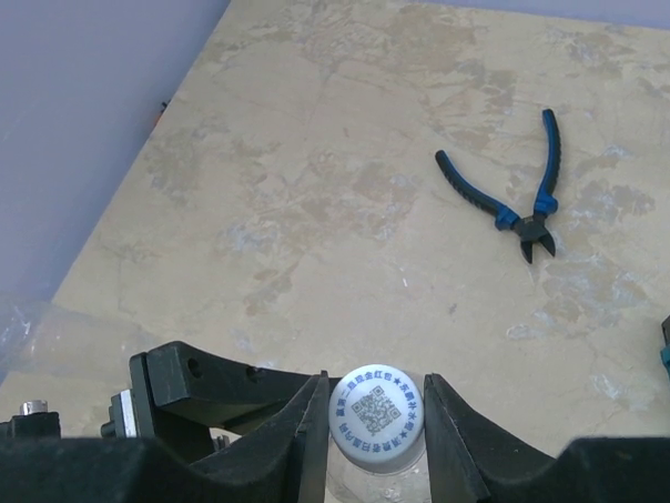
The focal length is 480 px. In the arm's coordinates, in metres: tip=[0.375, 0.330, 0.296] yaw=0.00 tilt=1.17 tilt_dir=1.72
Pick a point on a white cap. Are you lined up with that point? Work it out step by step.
White cap: pixel (375, 408)
Going straight down, the gripper lands at: (377, 391)
Gap right in the image ≈ 0.002 m
Gap up in the image ≈ -0.006 m
Image right, in the arm's axes = (cos(yaw), sin(yaw)) = (cos(0.00), sin(0.00)) = (1.000, 0.000)
Image up, in the arm's axes = (-sin(yaw), cos(yaw)) = (0.000, 1.000)
Move = gap right × image right + gap up × image up = 0.002 × (1.000, 0.000) + (-0.006) × (0.000, 1.000) = (0.002, -0.006) m
Goal = tip + move = (0.375, 0.330) + (0.002, -0.006) = (0.377, 0.324) m
Length of the move = √(0.002² + (-0.006)²) = 0.006 m
Lined up (within 0.02 m)? 0.006 < 0.02, so yes
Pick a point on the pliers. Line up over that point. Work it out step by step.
Pliers: pixel (528, 227)
Going straight down, the gripper lands at: (377, 391)
Gap right in the image ≈ 0.053 m
Gap up in the image ≈ 0.179 m
Image right, in the arm's axes = (cos(yaw), sin(yaw)) = (cos(0.00), sin(0.00)) = (1.000, 0.000)
Image up, in the arm's axes = (-sin(yaw), cos(yaw)) = (0.000, 1.000)
Move = gap right × image right + gap up × image up = 0.053 × (1.000, 0.000) + 0.179 × (0.000, 1.000) = (0.053, 0.179) m
Goal = tip + move = (0.375, 0.330) + (0.053, 0.179) = (0.428, 0.509) m
Length of the move = √(0.053² + 0.179²) = 0.187 m
Lined up before the move (within 0.02 m)? 0.187 ≥ 0.02, so no
